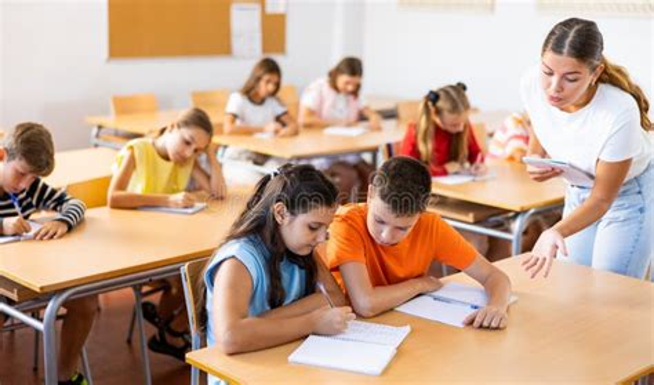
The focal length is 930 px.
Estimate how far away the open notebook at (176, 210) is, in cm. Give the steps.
Edge pixels: (138, 209), (206, 205)
Real span across the line of sight ≈ 26.1 cm
Span in pixels = √((206 - 138)² + (209 - 205)²) = 68 px
Distance from the camera = focal length × real span / span in pixels = 930 × 26.1 / 68 = 357.0 cm
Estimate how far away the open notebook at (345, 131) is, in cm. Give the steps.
Edge pixels: (323, 131), (366, 131)
Real span across the line of sight ≈ 25.9 cm
Span in pixels = 366 - 323 = 43 px
Distance from the camera = focal length × real span / span in pixels = 930 × 25.9 / 43 = 560.2 cm
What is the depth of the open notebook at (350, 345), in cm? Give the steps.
Edge pixels: (288, 360), (410, 328)
Real span across the line of sight ≈ 28.9 cm
Span in pixels = √((410 - 288)² + (360 - 328)²) = 126 px
Distance from the camera = focal length × real span / span in pixels = 930 × 28.9 / 126 = 213.3 cm
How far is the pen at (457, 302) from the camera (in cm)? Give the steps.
Edge pixels: (428, 295), (480, 307)
Real span across the line of sight ≈ 14.5 cm
Span in pixels = √((480 - 428)² + (307 - 295)²) = 53 px
Distance from the camera = focal length × real span / span in pixels = 930 × 14.5 / 53 = 254.4 cm
